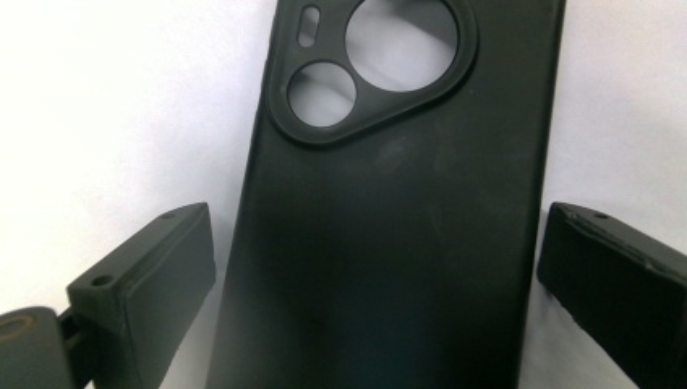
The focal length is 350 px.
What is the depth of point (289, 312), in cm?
8.2
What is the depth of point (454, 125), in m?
0.091
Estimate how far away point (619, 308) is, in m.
0.065
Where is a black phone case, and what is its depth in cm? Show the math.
Pixel: (379, 271)
Edges: (246, 177), (538, 212)
Size in pixels = √((538 - 246)² + (212 - 177)²) = 294 px
Actual size ≈ 6.9 cm
Depth = focal length · actual size / size in pixels = 350 · 6.9 / 294 = 8.2 cm
